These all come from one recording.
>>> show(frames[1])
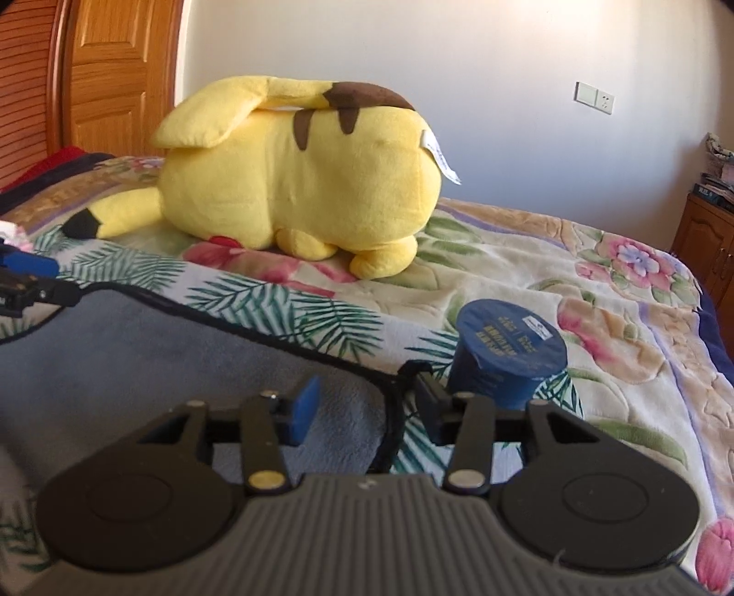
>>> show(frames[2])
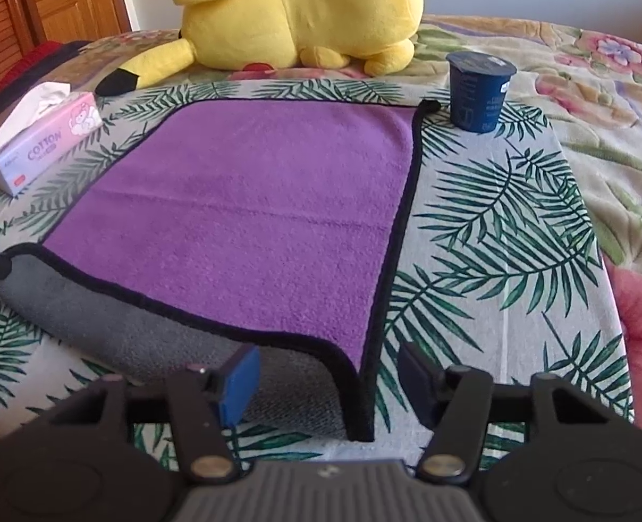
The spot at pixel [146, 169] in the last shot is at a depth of thirteen inches.
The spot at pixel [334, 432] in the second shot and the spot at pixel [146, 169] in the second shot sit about twelve inches from each other.
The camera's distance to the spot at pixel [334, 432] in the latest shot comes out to six inches.
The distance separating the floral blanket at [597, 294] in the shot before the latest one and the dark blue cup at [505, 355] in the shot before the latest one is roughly fourteen inches.
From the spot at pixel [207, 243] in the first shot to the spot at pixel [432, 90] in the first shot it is forty-five inches.
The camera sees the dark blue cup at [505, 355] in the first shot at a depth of six inches.
